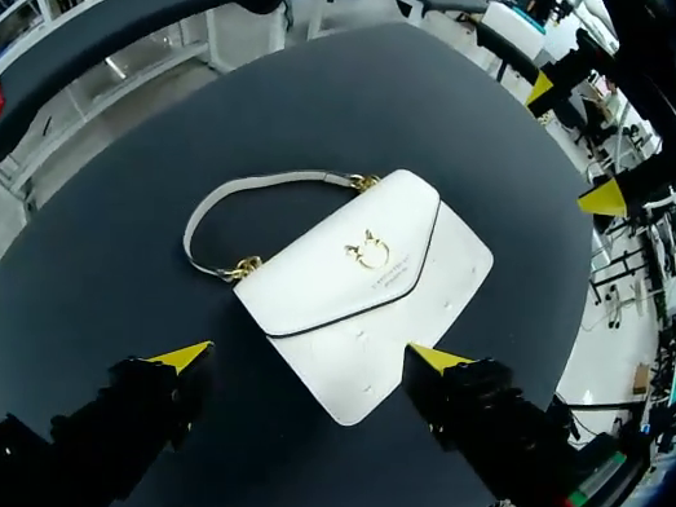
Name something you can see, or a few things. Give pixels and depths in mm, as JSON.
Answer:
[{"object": "bag", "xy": [361, 287], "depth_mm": 197}]

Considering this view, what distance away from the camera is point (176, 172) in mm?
257

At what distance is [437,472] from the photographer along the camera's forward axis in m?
0.211

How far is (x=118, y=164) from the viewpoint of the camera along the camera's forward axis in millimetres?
242

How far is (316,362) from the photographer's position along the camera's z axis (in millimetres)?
176

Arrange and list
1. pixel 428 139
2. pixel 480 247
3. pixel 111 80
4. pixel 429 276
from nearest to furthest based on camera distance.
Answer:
pixel 429 276
pixel 480 247
pixel 428 139
pixel 111 80

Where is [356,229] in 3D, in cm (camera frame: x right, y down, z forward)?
(1.5, -1.9, 21.8)

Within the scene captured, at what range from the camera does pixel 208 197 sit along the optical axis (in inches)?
9.62

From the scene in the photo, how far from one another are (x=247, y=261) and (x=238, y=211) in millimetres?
56

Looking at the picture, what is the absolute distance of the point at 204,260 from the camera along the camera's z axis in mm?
234

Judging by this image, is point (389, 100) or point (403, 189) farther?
point (389, 100)

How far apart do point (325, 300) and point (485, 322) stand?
0.209m

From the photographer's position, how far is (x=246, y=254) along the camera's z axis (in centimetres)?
24.6

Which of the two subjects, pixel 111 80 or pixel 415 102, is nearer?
pixel 415 102

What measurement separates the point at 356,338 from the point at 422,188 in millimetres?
151

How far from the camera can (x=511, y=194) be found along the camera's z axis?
14.39 inches

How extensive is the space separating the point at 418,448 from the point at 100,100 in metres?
1.881

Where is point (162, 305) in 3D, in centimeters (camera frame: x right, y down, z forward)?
(-16.0, 4.9, 21.0)
